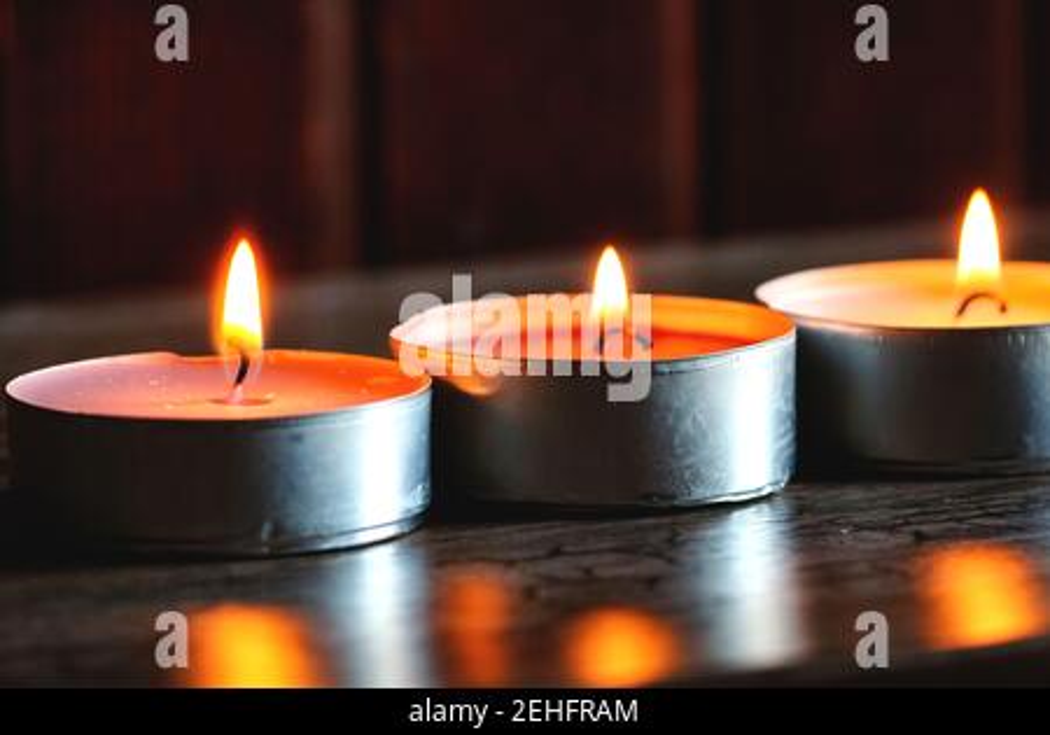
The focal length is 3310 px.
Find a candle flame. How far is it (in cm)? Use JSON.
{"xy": [241, 304], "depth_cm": 30.6}
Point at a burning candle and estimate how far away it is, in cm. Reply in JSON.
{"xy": [607, 395], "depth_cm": 29.8}
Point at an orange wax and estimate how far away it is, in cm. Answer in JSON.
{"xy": [213, 388], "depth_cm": 30.9}
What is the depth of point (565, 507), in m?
0.303
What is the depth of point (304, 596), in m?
0.278
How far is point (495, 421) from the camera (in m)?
0.300
